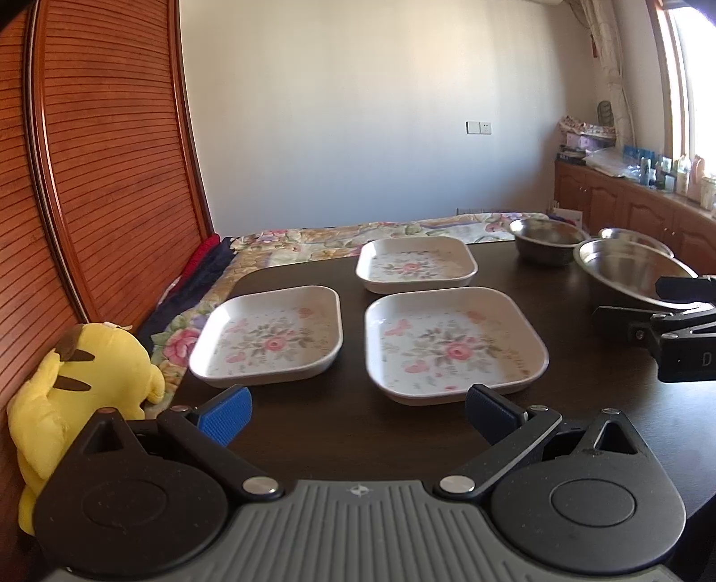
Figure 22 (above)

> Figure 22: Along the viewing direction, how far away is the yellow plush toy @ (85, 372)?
It's 44.8 centimeters away.
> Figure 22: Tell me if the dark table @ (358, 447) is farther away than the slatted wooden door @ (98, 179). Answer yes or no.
no
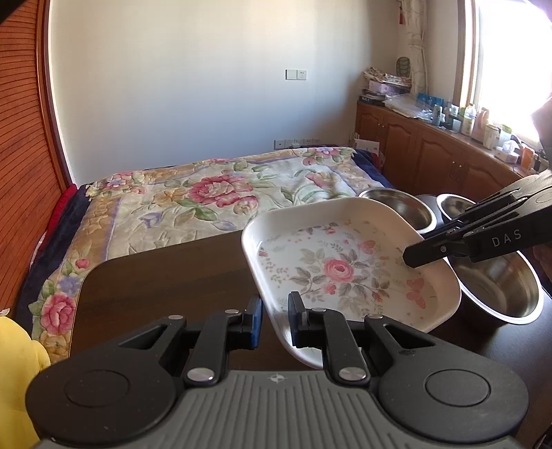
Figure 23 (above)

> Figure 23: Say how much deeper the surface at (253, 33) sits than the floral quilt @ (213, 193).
Something like 42.6 centimeters.
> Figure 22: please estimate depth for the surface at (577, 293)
It's about 34.9 centimeters away.
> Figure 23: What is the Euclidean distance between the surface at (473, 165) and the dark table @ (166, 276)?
Just about 153.5 centimeters.
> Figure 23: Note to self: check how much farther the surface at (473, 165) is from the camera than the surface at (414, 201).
Estimated 70.8 centimeters.
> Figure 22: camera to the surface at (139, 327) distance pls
Estimated at 79.9 centimeters.
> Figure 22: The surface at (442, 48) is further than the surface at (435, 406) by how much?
Estimated 133.7 centimeters.
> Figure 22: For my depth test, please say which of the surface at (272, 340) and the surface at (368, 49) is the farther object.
The more distant is the surface at (368, 49).
